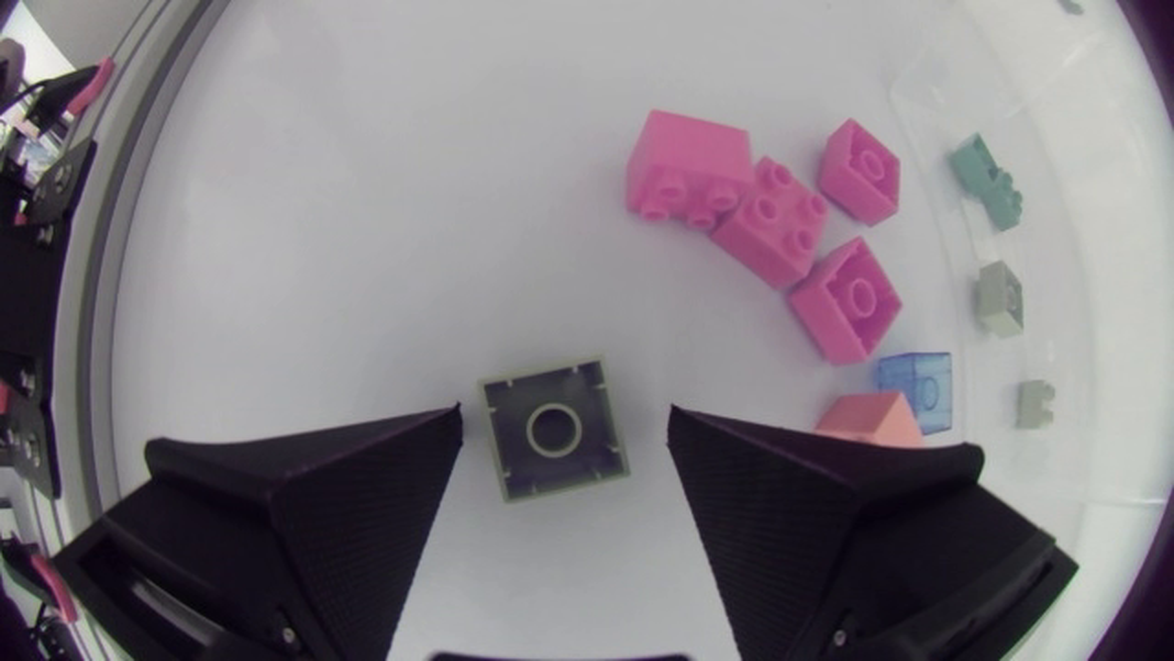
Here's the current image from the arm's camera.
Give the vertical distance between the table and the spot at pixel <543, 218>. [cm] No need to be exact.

It's 0 centimetres up.

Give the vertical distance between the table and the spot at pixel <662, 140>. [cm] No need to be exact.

It's 3 centimetres up.

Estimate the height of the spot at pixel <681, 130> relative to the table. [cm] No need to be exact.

It's 3 centimetres up.

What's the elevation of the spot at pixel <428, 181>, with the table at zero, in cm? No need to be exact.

Its height is 0 centimetres.

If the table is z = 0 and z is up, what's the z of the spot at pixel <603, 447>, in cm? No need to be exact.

It's 2 centimetres up.

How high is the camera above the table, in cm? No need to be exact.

It's 12 centimetres up.

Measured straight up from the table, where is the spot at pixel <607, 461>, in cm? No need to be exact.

Its height is 2 centimetres.

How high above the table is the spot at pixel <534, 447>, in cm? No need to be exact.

Its height is 2 centimetres.

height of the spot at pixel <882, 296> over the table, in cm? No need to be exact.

Its height is 2 centimetres.

